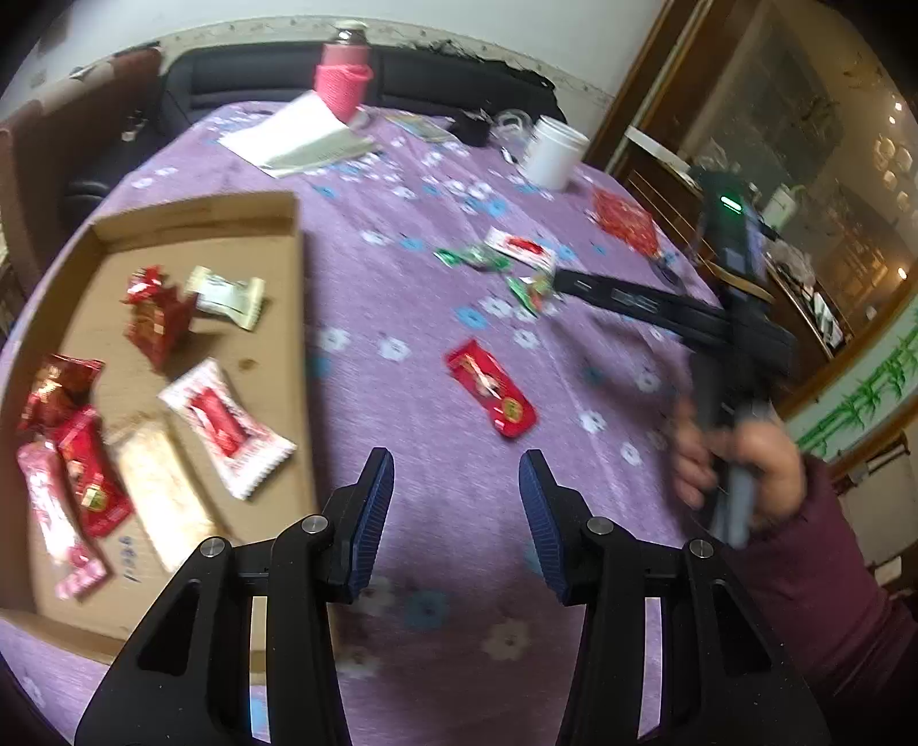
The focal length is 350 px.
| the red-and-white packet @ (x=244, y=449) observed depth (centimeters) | 15 |
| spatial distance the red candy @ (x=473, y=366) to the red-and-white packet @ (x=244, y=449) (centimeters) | 14 |
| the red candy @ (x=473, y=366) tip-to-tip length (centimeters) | 7 |
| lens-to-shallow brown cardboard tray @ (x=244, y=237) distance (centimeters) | 24 |
